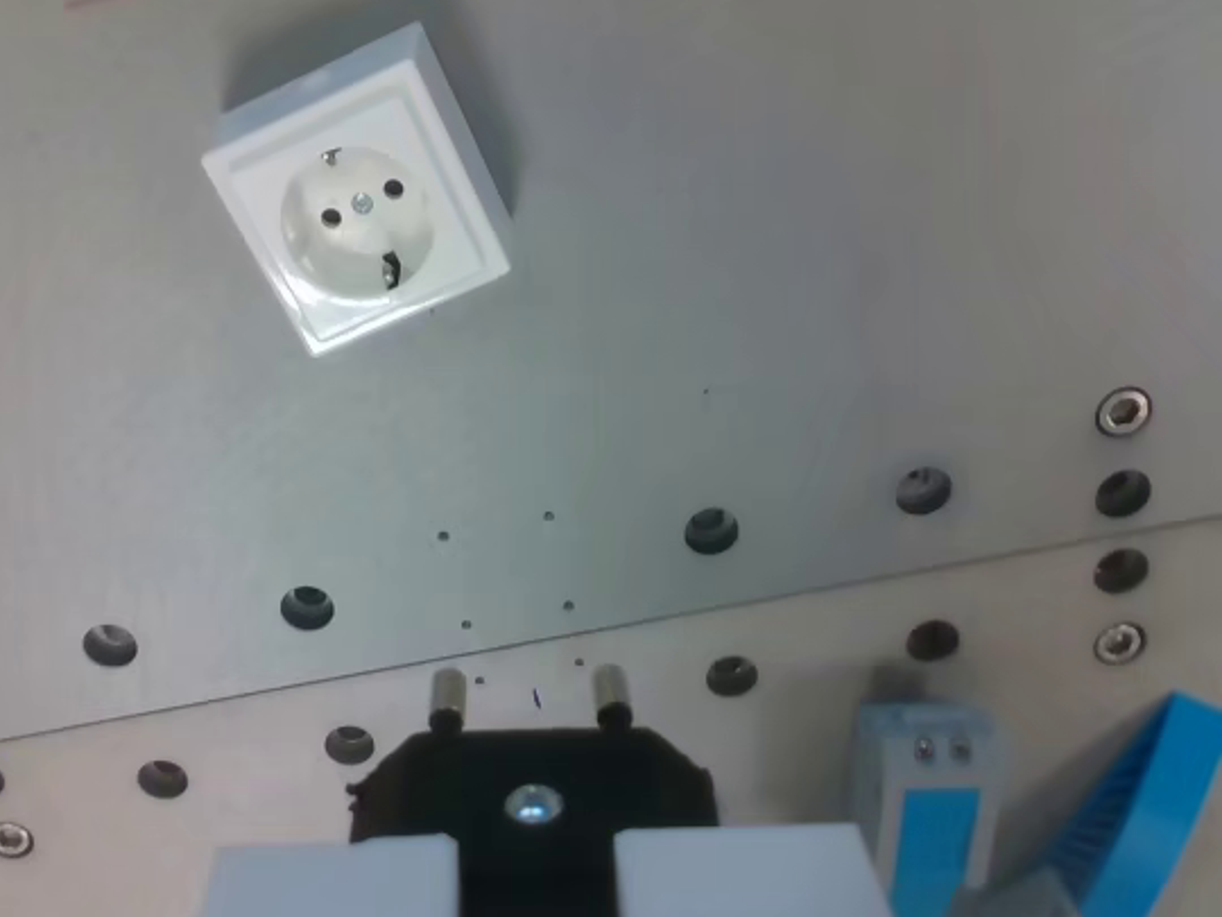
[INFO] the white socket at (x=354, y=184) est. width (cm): 6.6
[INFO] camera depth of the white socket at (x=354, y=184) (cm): 36.5
